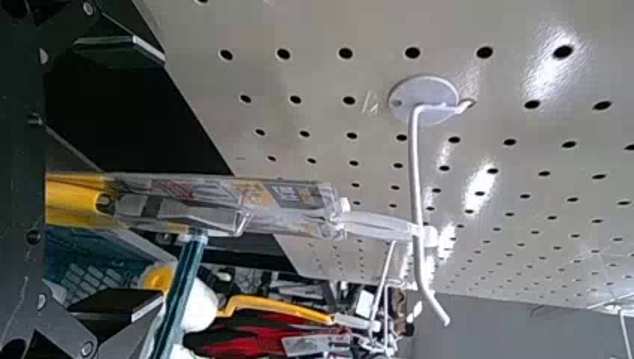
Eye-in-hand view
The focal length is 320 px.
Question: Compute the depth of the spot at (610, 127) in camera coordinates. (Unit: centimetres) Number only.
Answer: 15.7

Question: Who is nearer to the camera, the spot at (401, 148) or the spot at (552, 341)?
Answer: spot at (401, 148)

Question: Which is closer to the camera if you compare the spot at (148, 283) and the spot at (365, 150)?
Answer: spot at (365, 150)

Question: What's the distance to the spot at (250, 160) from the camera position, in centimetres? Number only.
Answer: 23.8

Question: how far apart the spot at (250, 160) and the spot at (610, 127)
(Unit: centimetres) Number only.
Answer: 20.9

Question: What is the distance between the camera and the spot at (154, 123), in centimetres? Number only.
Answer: 23.3

